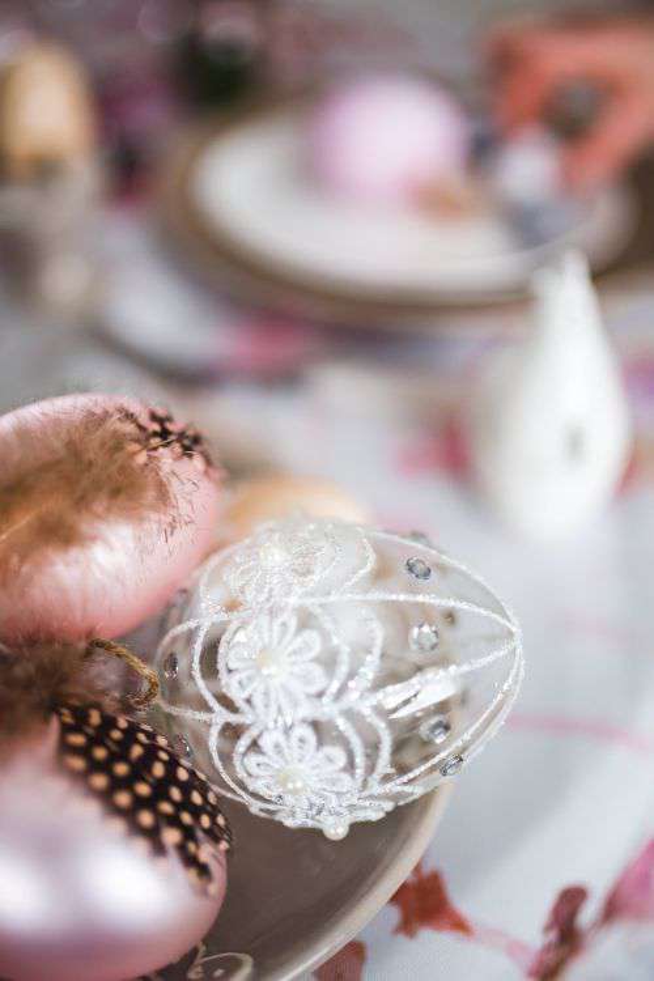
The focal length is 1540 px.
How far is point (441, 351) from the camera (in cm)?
54.6
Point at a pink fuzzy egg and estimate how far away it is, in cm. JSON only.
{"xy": [386, 137], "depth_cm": 59.6}
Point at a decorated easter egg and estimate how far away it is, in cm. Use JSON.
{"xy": [336, 670], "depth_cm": 31.7}
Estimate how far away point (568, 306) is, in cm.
43.6
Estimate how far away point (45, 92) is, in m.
0.603
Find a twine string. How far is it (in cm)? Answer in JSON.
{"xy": [134, 667], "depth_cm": 32.3}
